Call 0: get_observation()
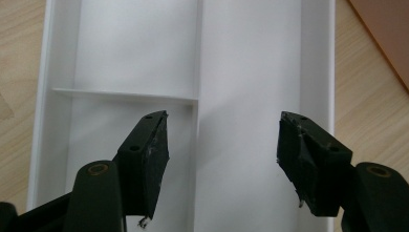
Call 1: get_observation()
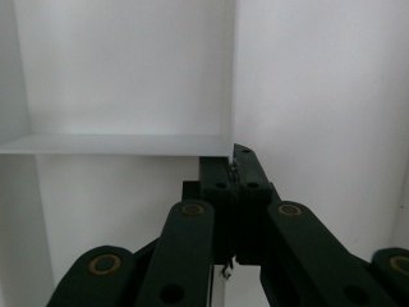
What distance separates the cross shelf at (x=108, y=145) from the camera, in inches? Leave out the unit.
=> 5.0
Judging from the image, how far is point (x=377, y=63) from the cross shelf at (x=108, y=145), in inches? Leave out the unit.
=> 5.7
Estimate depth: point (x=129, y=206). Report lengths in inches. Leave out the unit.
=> 6.5
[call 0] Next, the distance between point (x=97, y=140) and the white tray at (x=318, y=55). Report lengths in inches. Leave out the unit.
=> 6.2
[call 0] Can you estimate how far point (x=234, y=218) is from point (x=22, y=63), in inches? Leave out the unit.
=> 6.4
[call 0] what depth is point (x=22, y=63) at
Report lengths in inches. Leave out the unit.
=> 5.4
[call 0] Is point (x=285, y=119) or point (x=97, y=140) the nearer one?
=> point (x=285, y=119)
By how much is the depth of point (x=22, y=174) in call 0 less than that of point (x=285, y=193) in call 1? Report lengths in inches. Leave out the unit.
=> 1.4
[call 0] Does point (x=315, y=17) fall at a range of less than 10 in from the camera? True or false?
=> true
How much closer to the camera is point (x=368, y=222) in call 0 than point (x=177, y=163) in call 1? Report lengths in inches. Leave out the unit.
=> 4.1
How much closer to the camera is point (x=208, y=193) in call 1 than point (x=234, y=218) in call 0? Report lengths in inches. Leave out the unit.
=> 2.7
